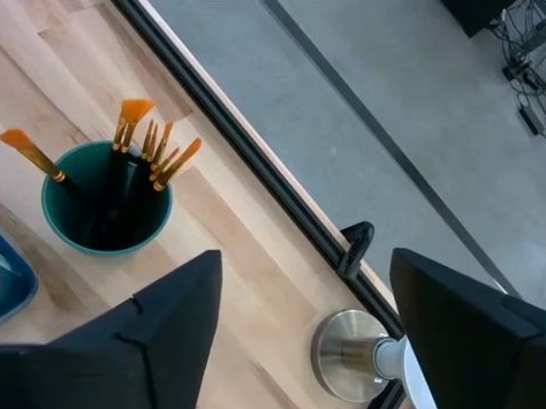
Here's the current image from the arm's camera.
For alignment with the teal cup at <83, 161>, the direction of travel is left.
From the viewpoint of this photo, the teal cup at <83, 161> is 27.8 cm away.
